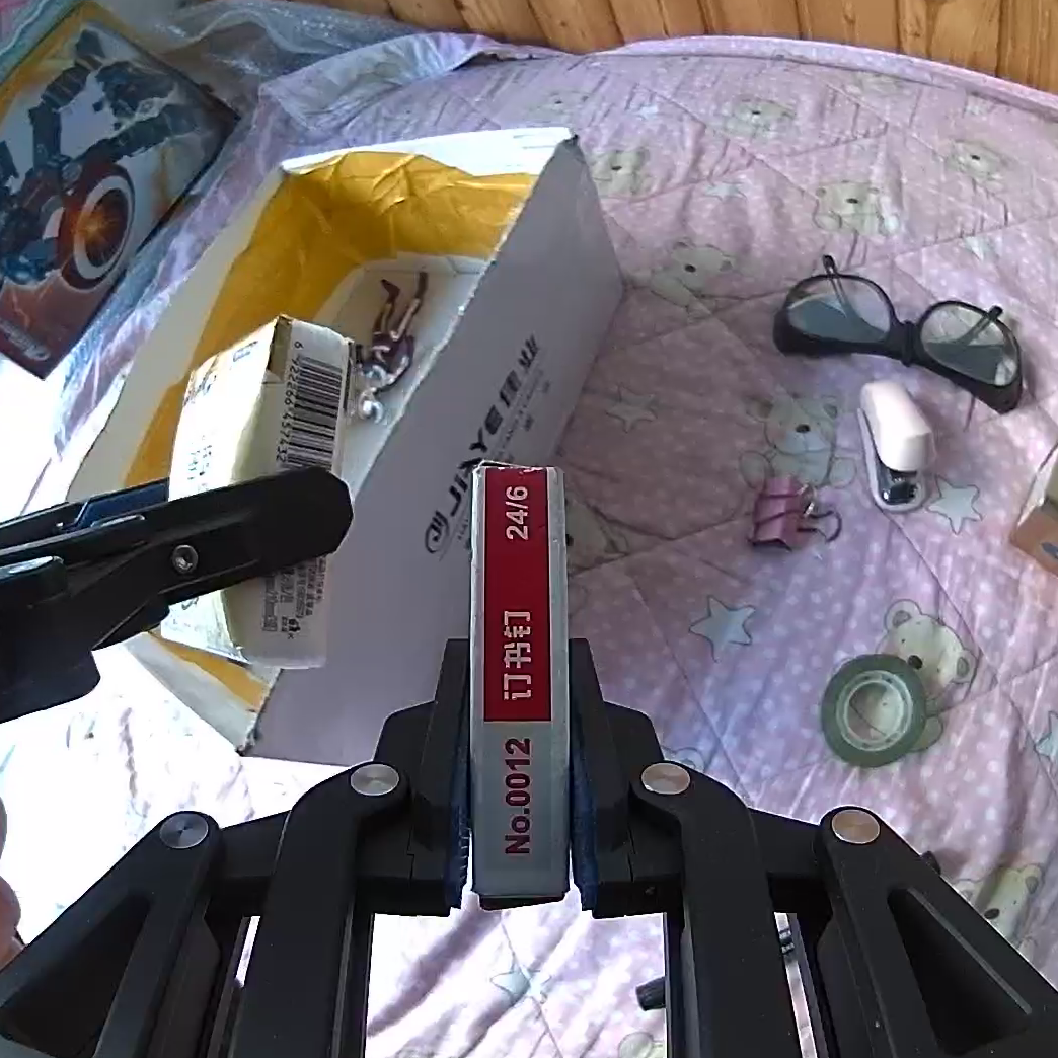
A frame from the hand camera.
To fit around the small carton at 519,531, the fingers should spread 1.5 cm.
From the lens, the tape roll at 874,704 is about 22.4 cm away.
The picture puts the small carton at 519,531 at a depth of 10.0 cm.
